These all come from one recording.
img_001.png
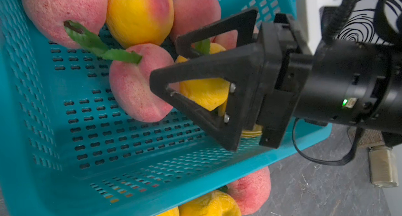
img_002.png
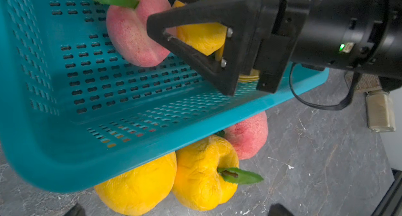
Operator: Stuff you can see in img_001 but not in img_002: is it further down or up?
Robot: Up.
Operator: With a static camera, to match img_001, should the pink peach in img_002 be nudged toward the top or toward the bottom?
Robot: Toward the bottom.
